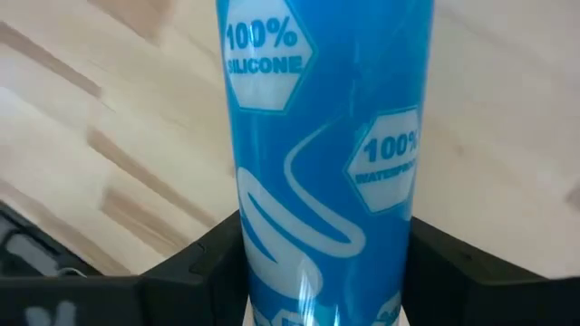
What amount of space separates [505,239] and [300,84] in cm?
15.7

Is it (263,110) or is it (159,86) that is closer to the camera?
(263,110)

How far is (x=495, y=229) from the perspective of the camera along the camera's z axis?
15.4cm

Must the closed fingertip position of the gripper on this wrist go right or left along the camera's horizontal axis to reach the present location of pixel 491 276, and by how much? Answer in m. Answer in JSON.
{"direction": "right", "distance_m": 0.029}

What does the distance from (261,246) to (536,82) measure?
146 millimetres

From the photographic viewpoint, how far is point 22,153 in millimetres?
224

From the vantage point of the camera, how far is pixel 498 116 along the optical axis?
14.0cm

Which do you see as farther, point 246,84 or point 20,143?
point 20,143

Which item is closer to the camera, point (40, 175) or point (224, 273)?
point (224, 273)

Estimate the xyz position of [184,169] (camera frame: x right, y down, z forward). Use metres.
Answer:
(-0.070, 0.004, 0.191)

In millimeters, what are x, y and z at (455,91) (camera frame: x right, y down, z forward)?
(80, -35, 142)

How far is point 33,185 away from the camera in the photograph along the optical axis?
230mm

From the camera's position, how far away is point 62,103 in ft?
0.662

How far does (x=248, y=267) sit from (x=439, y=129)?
0.391 ft

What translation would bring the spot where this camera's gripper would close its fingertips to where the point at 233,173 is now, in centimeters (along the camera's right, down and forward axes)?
(-4.7, -1.3, 7.4)

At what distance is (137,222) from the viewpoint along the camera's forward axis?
0.697 feet

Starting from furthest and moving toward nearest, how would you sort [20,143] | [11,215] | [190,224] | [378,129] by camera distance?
[11,215] > [20,143] > [190,224] > [378,129]

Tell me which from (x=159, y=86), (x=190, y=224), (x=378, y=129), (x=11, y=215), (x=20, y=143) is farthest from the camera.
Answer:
(x=11, y=215)

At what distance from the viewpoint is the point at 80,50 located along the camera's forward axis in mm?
187

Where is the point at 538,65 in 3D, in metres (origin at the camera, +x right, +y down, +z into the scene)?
(0.111, -0.045, 0.131)

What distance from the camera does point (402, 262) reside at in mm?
77

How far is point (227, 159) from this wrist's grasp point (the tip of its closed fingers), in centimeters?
9.0

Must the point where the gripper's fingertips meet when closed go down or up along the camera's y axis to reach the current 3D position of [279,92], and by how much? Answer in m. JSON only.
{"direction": "up", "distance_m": 0.033}

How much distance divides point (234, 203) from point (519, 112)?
0.161 m

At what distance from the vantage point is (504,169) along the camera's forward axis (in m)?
0.145

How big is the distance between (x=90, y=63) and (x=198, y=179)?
10.3 centimetres

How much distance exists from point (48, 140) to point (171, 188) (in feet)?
0.345
